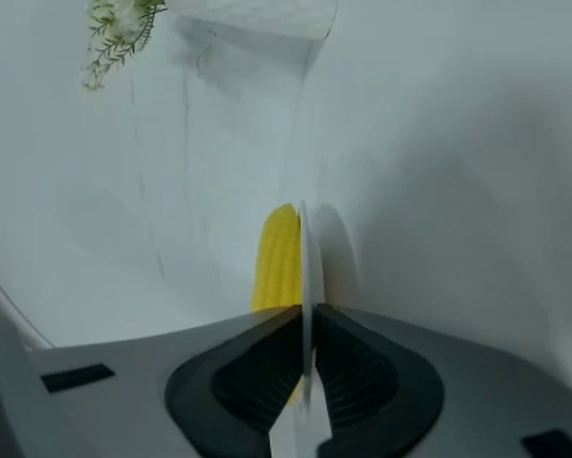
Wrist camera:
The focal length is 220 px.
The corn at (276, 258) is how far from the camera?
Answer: The depth is 15.8cm.
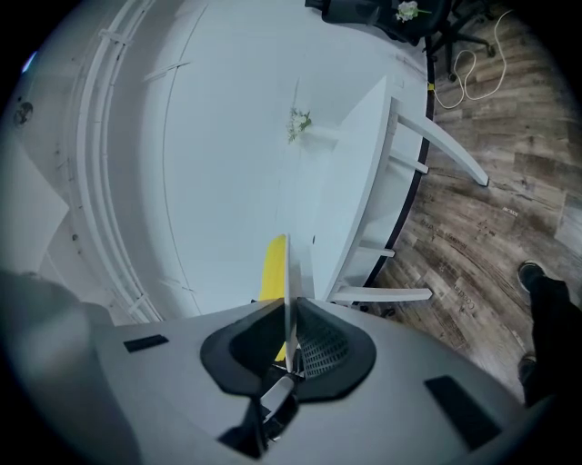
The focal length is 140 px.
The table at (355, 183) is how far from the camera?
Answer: The depth is 41.4cm.
